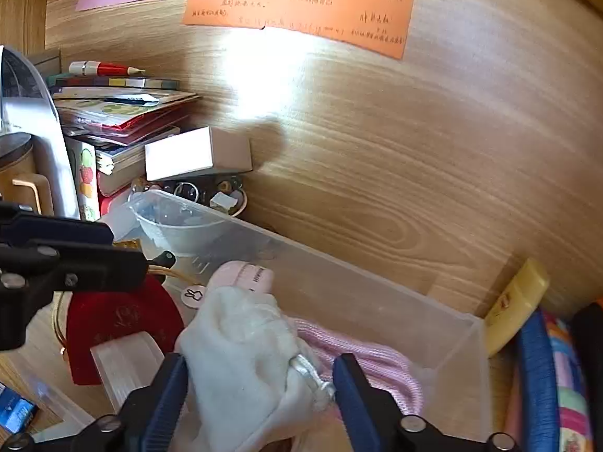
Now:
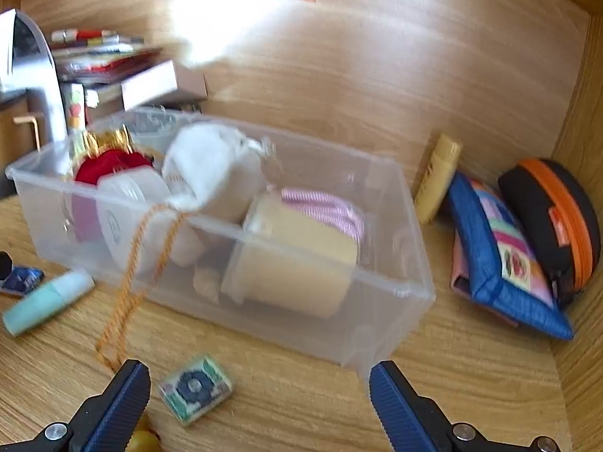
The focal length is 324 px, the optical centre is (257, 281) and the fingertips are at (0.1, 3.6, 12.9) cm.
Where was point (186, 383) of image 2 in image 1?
out of view
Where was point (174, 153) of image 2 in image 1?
[191, 363]
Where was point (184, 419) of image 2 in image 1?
out of view
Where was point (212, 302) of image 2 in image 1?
out of view
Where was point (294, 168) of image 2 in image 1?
[350, 307]
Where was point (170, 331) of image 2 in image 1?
out of view
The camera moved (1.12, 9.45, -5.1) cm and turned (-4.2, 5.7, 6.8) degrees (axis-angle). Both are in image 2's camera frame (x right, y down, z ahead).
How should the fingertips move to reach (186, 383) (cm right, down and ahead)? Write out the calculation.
In image 1: out of view, so can't triangulate
Depth by eye: about 15.7 cm
Right of the camera: about -3.7 cm
Down from the camera: about 5.2 cm
Offset = (right, down, depth) - fingertips = (-3.7, 5.2, 15.7) - (0.1, 3.6, 12.9) = (-3.8, 1.6, 2.8) cm
Between the fingers? no
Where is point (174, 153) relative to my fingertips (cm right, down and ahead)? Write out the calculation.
In image 1: (191, 363)
Lens distortion: significant, but it mostly cancels in the depth
With the camera's turn undone = (191, 363) rotated by (4.2, -5.7, -6.8) degrees = (167, 349)
Disparity in y = 349 - 153 = 196 px
Pixels from centre = 349 - 281 = 68 px
Depth = (focal length * move down - pixels from centre * move ahead) / disparity = (324 * 9.45 - 68 * (-5.1)) / 196 = (3061.8 - (-346.8)) / 196 = 3408.6 / 196 = 17.4 cm
Right of the camera: about -4.9 cm
Down from the camera: about -7.5 cm
Offset = (right, down, depth) - fingertips = (-4.9, -7.5, 17.4) - (0.1, 3.6, 12.9) = (-5.0, -11.1, 4.5) cm
Between the fingers? no
